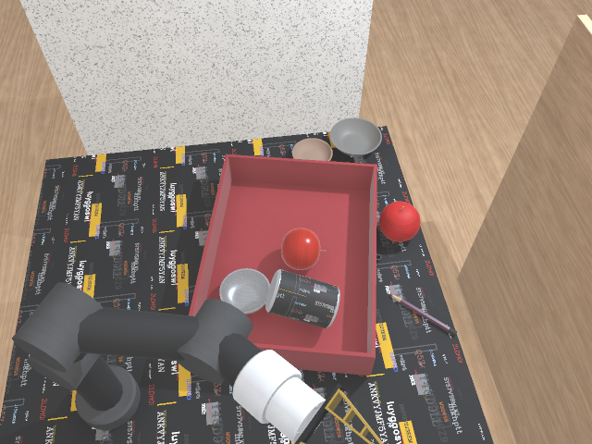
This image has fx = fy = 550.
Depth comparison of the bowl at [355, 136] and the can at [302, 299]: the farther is the bowl.
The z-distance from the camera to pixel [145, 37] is 50.6 inches.
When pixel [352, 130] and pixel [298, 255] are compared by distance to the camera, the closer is pixel [298, 255].
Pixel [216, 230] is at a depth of 40.7 inches.
